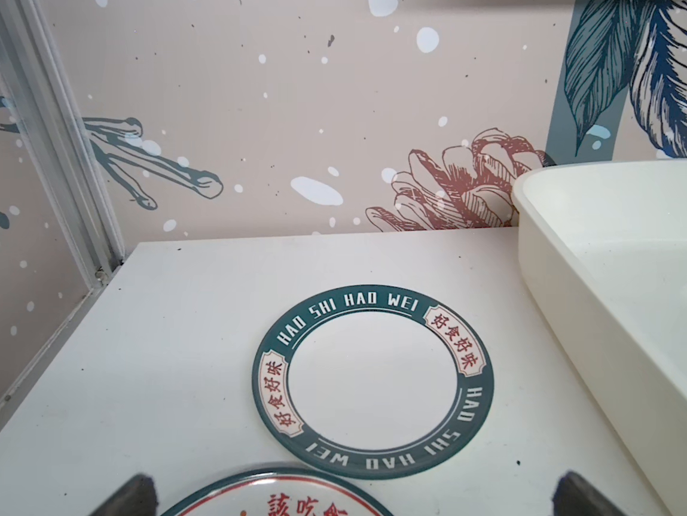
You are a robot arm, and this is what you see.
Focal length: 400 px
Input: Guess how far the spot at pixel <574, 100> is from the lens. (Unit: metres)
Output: 0.458 m.
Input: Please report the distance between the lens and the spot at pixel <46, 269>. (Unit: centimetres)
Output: 44.0 cm.
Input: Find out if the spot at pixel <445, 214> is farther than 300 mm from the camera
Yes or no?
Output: Yes.
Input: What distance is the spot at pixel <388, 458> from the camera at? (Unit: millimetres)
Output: 253 mm.
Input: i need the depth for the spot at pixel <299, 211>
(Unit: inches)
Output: 20.0 in.
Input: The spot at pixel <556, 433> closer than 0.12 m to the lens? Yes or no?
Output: No.
